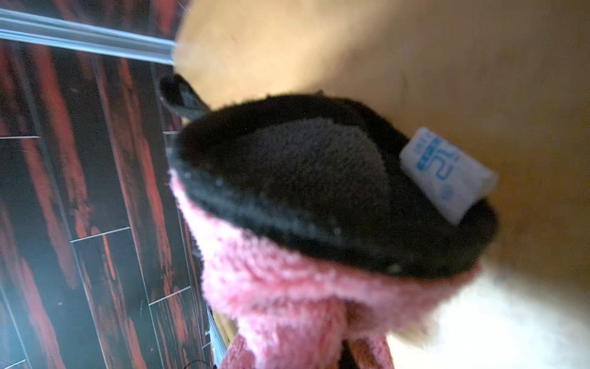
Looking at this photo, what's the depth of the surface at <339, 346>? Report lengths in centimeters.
6.4 centimeters
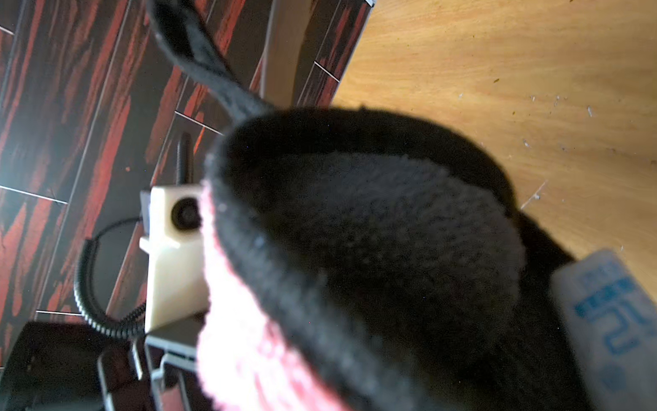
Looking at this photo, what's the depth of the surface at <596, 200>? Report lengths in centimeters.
24.3 centimeters
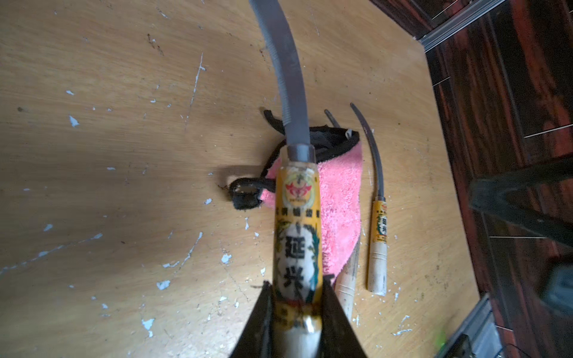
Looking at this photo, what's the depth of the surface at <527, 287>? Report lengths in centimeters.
48.6 centimeters
